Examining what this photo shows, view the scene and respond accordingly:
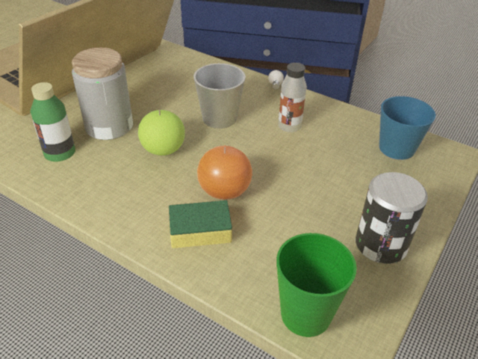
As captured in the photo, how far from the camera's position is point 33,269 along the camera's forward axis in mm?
1450

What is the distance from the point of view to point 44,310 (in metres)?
1.35

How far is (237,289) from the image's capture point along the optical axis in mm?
661

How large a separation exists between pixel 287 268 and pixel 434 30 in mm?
2432

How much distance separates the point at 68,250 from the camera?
150.4 centimetres

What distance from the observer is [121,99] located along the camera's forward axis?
0.85 meters

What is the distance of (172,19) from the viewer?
268.6cm

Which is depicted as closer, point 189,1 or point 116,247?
point 116,247

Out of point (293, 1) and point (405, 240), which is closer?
point (405, 240)

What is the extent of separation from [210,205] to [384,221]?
24.1 centimetres

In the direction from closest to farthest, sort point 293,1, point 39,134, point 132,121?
point 39,134 < point 132,121 < point 293,1

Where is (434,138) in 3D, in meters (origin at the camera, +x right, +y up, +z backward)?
(0.353, 0.074, -0.912)

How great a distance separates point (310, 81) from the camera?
1.85 meters

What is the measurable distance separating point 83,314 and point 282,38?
1126mm

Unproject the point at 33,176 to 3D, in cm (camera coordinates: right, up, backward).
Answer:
(-33.2, 0.5, -81.4)

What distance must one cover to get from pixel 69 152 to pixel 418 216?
1.833 ft

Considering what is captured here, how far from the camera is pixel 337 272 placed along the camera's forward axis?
0.60 metres

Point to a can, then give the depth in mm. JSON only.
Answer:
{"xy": [390, 217], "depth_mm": 634}
